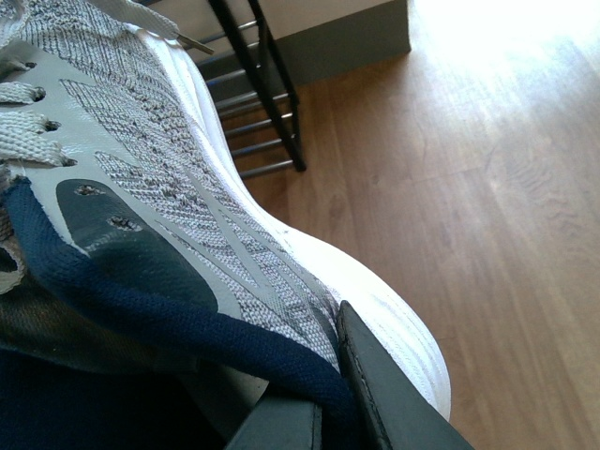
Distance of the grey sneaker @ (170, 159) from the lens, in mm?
111 millimeters

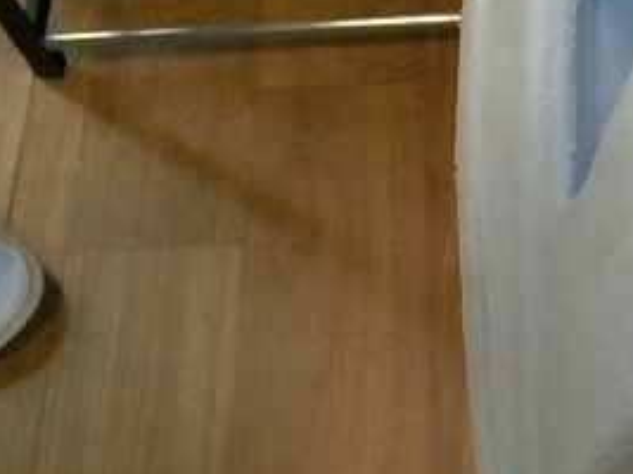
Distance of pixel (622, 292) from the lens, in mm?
74 millimeters

